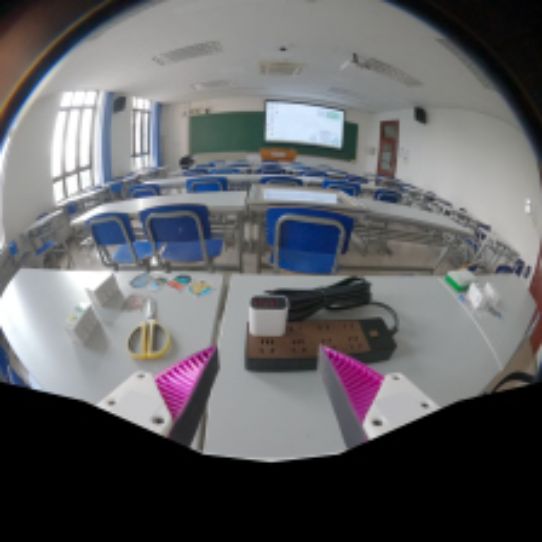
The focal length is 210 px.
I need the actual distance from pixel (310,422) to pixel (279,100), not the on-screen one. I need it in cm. The straight-line distance between pixel (310,422) and pixel (279,100) is 734.5 centimetres.
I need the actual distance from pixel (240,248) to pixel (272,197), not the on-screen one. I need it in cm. The straight-line distance between pixel (240,248) and pixel (272,197) is 42.3 centimetres.
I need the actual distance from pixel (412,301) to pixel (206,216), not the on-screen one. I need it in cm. The straight-line distance between pixel (412,301) and pixel (206,216) is 88.3 centimetres.
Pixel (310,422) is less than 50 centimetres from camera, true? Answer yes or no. Yes.
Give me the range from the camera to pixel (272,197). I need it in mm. Relative to the camera, pixel (272,197) sits at a depth of 1041 millimetres.
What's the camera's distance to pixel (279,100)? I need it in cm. The camera sees pixel (279,100) at a depth of 503.8 centimetres.
